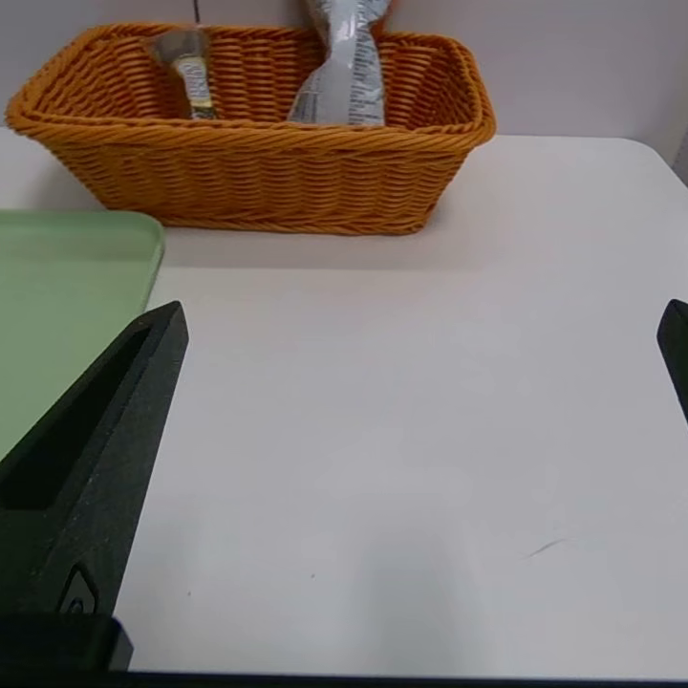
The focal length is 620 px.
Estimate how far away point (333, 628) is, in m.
0.231
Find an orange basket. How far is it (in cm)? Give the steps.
Location: (245, 170)
Edges: (6, 117), (488, 139)
Span in the image = √((488 − 6)² + (139 − 117)²) = 483 px
Actual span ≈ 27.6 cm
Distance = focal length × actual span / span in the image = 620 × 27.6 / 483 = 35.4 cm
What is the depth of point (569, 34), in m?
0.519
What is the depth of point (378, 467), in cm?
28.8
